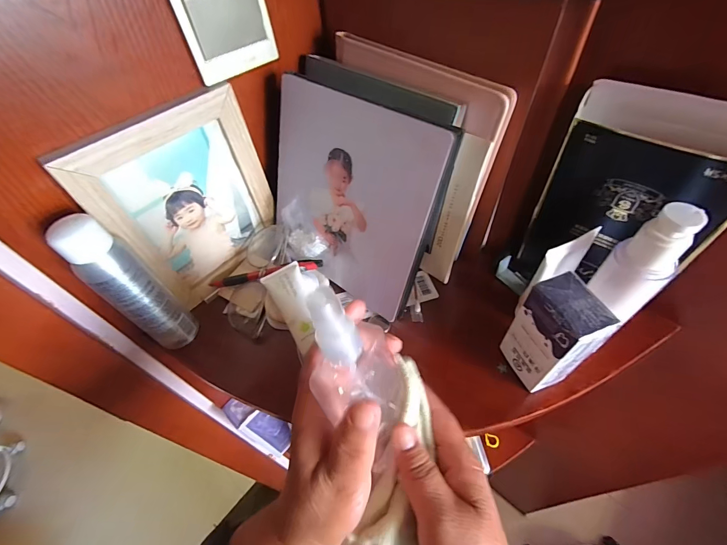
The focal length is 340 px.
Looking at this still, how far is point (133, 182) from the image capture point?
0.30 metres

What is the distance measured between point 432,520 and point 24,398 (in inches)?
73.91

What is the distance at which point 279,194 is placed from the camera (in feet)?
1.35

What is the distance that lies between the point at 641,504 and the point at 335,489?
1320 millimetres

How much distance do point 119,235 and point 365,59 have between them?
0.947ft

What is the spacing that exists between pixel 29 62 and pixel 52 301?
0.682 feet

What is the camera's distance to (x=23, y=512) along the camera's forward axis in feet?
3.84

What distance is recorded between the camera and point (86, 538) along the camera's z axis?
1148mm

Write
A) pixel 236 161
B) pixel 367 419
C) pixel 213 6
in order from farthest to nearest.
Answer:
pixel 236 161 > pixel 213 6 > pixel 367 419

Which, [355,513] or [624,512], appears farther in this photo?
[624,512]

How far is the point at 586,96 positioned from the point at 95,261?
418mm

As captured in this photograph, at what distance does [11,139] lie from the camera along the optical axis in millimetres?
245

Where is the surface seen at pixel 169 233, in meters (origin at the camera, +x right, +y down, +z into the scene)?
(-0.202, -0.041, 0.349)

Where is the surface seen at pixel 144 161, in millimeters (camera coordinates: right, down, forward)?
(-196, -99, 299)

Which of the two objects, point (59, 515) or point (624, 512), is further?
point (59, 515)

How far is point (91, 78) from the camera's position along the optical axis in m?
0.26

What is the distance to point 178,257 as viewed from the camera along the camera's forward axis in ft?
1.21

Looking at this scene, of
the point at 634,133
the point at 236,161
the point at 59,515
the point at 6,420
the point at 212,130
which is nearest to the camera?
the point at 634,133

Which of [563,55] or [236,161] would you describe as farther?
[236,161]

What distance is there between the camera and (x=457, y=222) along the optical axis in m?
0.34

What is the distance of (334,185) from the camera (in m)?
0.34

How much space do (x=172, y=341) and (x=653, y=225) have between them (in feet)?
1.43

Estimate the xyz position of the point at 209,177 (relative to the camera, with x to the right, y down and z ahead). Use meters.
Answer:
(-0.163, -0.101, 0.354)
